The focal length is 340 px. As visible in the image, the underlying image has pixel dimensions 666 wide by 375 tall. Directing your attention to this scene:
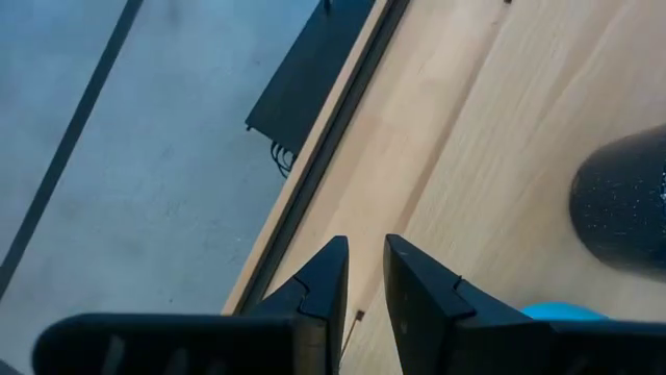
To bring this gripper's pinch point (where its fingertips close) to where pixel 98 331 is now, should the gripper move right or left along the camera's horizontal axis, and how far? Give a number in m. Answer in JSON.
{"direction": "left", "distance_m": 0.034}

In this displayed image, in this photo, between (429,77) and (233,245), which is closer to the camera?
(429,77)

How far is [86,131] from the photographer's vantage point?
1.344m

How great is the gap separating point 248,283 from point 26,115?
1621mm

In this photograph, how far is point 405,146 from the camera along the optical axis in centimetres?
38.7

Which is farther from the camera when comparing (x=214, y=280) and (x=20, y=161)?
(x=20, y=161)

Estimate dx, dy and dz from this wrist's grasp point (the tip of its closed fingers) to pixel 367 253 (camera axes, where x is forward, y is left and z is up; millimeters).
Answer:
(273, -26, -52)

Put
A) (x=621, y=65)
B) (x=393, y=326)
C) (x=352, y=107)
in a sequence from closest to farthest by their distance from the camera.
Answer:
(x=393, y=326) → (x=621, y=65) → (x=352, y=107)

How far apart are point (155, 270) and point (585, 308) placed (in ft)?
4.432

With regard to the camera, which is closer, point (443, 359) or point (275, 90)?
point (443, 359)

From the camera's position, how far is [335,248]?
91 mm

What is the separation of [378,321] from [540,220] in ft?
0.424

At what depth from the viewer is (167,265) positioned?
124.4 cm

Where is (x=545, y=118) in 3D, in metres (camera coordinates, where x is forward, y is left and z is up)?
(0.229, -0.144, 0.050)

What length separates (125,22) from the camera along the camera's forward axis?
1375 mm

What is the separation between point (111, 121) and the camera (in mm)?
1335

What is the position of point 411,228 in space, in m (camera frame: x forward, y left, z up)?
(0.234, -0.052, -0.026)

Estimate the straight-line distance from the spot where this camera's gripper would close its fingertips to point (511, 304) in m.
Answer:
0.162

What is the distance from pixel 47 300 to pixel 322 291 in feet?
5.585

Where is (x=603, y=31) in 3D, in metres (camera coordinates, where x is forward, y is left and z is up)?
(0.230, -0.184, 0.109)

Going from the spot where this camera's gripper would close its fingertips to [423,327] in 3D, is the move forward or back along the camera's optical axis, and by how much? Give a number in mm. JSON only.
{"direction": "back", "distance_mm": 40}

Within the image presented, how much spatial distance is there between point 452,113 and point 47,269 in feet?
5.283

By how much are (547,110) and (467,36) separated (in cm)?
20.0

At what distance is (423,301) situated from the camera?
6.9 cm

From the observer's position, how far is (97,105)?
4.428 ft

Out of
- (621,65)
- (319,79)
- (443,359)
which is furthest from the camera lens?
(319,79)

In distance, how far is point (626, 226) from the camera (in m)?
0.164
